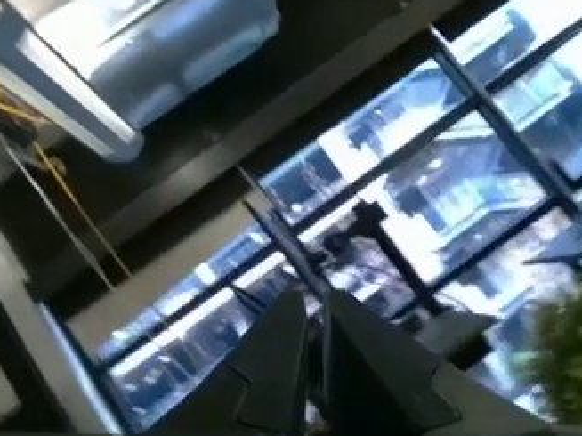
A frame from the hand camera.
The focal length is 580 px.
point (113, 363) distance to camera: 377.7 centimetres
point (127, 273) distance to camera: 379.9 centimetres
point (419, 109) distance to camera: 378.4 centimetres
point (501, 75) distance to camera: 377.3 centimetres
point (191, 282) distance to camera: 376.8 centimetres
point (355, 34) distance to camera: 371.1 centimetres
